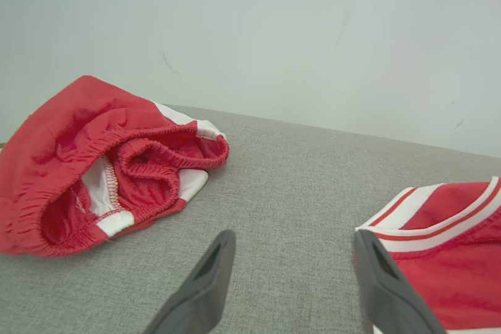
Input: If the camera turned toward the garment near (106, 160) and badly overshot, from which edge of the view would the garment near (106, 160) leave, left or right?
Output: right
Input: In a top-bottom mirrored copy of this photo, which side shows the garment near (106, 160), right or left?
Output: left
